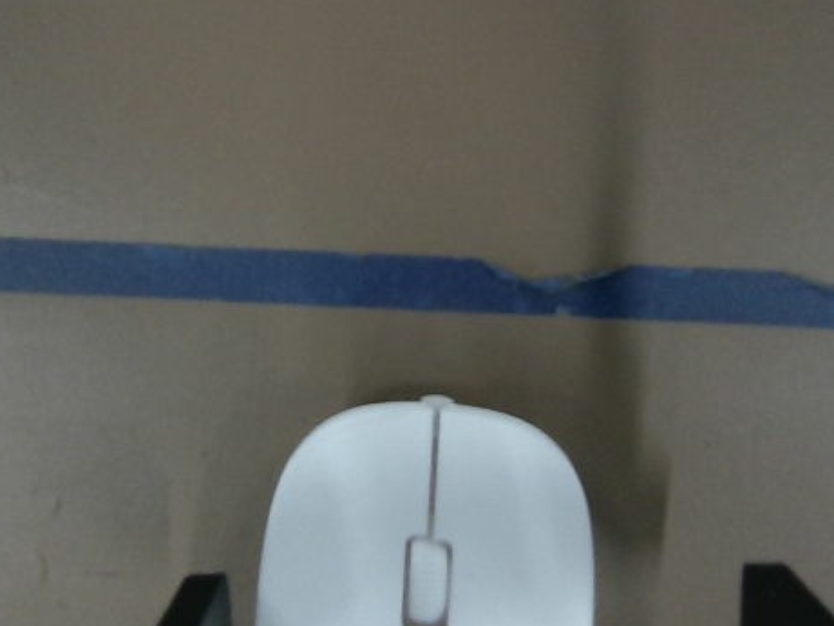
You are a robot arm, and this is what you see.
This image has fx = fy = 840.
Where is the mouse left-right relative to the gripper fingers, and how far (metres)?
0.010 metres left

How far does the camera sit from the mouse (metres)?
about 0.139 metres

